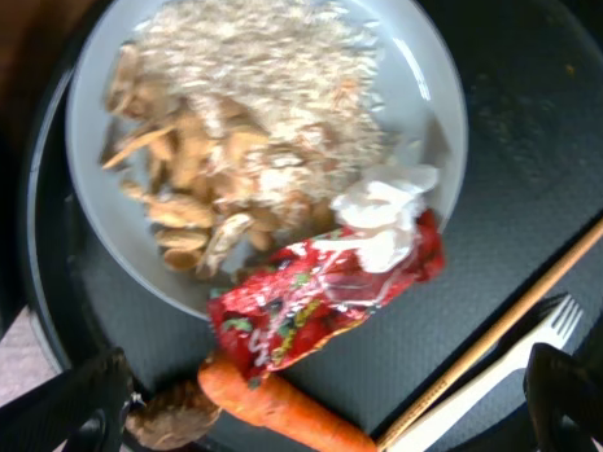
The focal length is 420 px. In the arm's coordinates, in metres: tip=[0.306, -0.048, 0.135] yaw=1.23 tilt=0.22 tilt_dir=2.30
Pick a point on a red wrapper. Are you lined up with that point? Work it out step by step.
Red wrapper: at (331, 290)
Spot straight below the gripper: (303, 218)
Offset right in the image ≈ 0.013 m
Offset up in the image ≈ -0.033 m
Image right, in the arm's axes = (cos(yaw), sin(yaw)) = (cos(1.23), sin(1.23)) = (0.334, 0.942)
Image up, in the arm's axes = (-sin(yaw), cos(yaw)) = (-0.942, 0.334)
Move = offset right * image right + offset up * image up = 0.013 * (0.334, 0.942) + (-0.033) * (-0.942, 0.334) = (0.035, 0.001) m
Goal = tip + move = (0.306, -0.048) + (0.035, 0.001) = (0.341, -0.047) m
Distance to move = sqrt(0.035^2 + 0.001^2) = 0.035 m
Lined up (within 0.02 m)? 0.035 >= 0.02, so no
